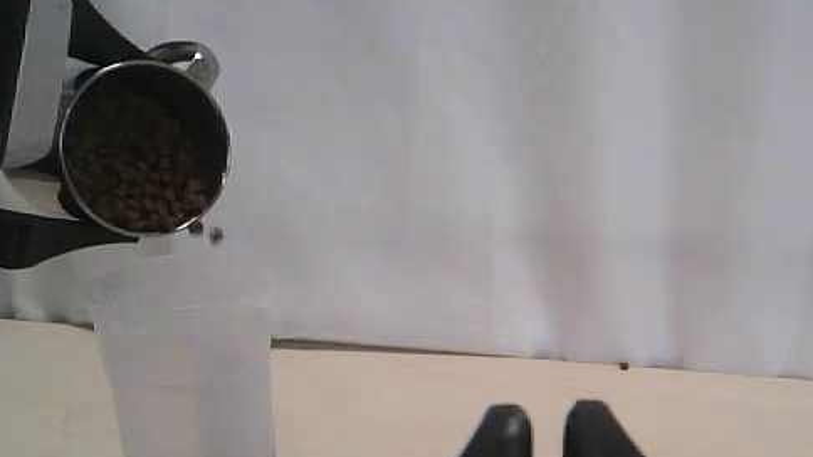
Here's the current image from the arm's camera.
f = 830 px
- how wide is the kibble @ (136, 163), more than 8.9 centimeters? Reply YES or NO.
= NO
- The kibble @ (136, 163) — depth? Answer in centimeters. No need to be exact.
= 31
